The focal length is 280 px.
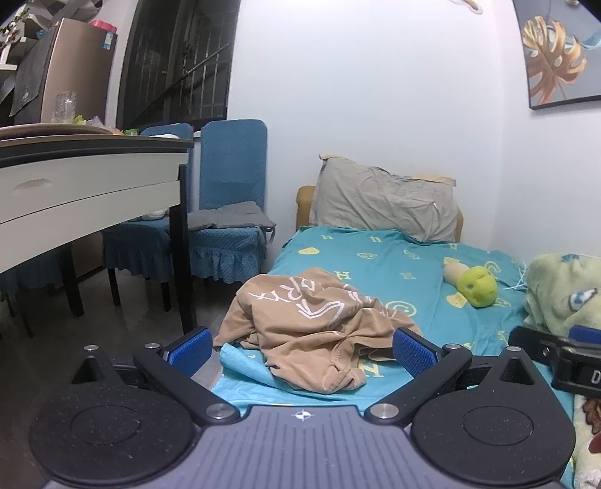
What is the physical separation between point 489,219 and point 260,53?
153.5cm

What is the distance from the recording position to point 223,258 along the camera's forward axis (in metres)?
1.108

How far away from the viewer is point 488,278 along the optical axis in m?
0.624

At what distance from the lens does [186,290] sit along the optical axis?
893 millimetres

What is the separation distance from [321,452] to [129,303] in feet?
4.954

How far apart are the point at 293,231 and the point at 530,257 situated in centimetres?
119.0

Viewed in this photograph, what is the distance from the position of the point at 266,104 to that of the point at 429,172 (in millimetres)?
904

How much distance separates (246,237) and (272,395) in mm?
811

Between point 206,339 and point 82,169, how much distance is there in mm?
490

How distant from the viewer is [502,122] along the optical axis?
3.583 ft

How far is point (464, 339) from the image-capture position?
18.38 inches

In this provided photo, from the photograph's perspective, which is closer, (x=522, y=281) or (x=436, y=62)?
(x=522, y=281)

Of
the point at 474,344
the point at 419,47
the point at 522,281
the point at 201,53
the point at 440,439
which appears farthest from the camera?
the point at 201,53

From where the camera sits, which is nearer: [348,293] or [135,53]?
[348,293]

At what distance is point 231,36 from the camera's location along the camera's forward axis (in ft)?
3.819

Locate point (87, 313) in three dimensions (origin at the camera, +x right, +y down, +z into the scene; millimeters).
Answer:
(-1092, 258, 1082)

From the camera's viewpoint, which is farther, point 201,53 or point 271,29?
point 201,53

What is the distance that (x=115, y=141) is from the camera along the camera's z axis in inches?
17.07

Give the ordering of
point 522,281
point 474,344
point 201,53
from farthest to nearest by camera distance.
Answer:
point 201,53 > point 522,281 > point 474,344

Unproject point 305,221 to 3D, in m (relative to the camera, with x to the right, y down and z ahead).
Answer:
(0.006, -0.187, 1.271)

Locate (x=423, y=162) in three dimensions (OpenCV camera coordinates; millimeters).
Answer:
(597, -498, 1242)

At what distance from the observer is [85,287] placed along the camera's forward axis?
132.4cm

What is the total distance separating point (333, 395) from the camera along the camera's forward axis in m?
0.333
